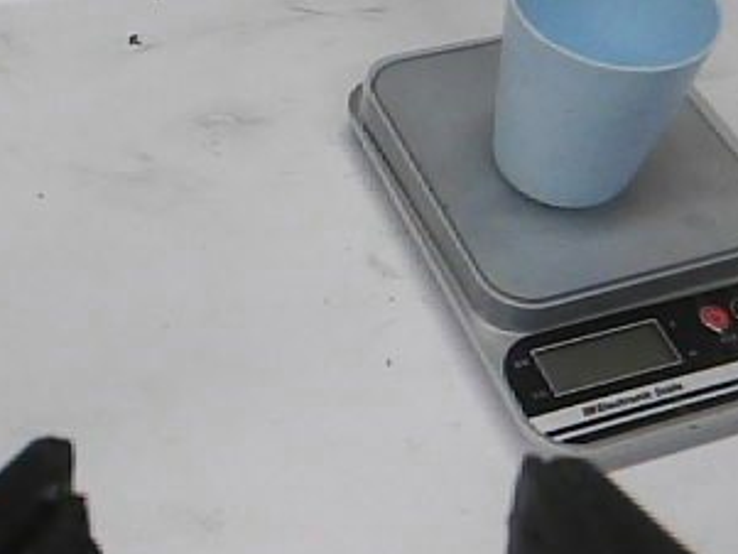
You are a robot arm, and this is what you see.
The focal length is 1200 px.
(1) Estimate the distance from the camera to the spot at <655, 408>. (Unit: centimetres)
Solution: I'd say 43.9 centimetres.
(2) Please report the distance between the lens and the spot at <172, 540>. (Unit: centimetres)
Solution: It's about 40.6 centimetres away.
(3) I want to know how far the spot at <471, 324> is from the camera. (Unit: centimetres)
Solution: I'd say 45.4 centimetres.
